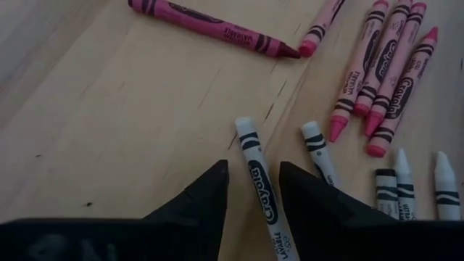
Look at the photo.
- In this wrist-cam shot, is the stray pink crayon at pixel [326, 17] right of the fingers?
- Yep
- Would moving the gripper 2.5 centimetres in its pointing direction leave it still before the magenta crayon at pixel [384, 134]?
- Nope
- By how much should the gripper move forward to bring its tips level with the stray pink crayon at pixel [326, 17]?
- 4.6 centimetres from the fingertips.
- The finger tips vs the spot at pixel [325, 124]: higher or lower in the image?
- In the image, the finger tips appear lower than the spot at pixel [325, 124].
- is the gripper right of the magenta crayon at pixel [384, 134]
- Nope
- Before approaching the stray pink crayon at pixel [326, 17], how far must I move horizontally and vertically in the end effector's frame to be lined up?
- It's 4.1 centimetres right and 7.1 centimetres up in the gripper's frame.
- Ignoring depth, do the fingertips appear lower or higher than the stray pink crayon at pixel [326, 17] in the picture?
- In the picture, the fingertips appear lower than the stray pink crayon at pixel [326, 17].
